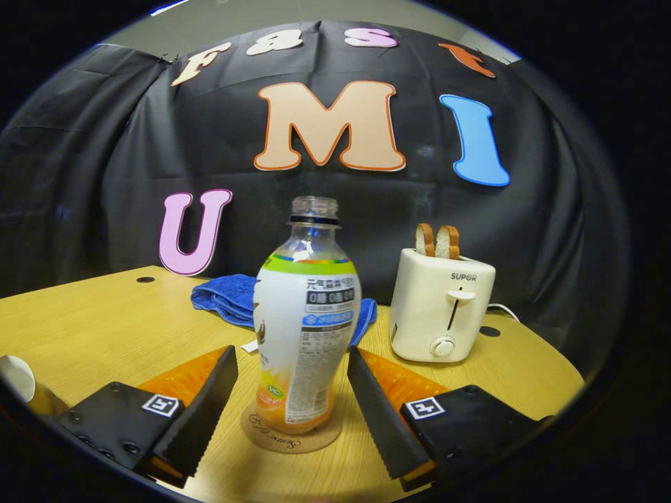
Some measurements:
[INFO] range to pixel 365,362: 4.9 inches
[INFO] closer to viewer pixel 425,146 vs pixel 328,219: Pixel 328,219
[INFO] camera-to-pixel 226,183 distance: 23.3 inches
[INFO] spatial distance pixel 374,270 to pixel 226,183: 20.4 inches
